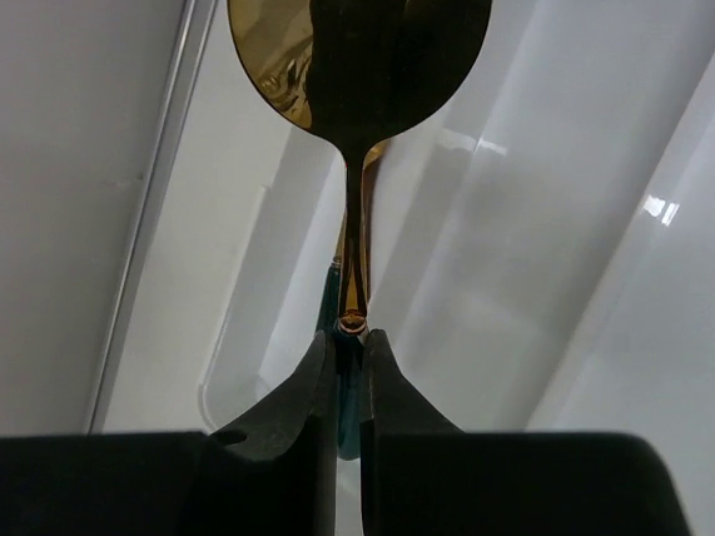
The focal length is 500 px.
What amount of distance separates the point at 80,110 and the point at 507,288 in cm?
42.8

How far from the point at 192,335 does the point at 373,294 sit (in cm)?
17.0

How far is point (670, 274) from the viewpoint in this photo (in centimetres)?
16.7

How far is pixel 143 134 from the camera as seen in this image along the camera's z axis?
50.5 cm

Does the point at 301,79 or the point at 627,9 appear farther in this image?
the point at 627,9

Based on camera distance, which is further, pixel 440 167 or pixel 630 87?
pixel 440 167

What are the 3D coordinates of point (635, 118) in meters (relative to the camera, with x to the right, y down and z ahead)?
(0.101, -0.054, 0.176)

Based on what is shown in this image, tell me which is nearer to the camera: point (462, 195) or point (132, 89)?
point (462, 195)

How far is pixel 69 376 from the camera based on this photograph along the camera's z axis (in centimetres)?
54.6

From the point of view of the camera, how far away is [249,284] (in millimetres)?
272

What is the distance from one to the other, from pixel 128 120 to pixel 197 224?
203mm

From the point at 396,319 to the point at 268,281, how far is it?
8.3 cm

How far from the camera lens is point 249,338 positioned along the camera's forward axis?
11.39 inches

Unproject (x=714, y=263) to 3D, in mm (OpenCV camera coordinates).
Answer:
(119, -1, 159)

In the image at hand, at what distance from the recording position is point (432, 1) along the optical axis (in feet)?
0.290

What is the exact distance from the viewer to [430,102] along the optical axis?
98mm

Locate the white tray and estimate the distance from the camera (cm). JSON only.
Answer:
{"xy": [571, 223], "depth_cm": 18.9}

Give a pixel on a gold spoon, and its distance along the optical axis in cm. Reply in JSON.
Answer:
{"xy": [358, 48], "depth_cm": 9.4}

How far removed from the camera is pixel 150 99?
0.498 m
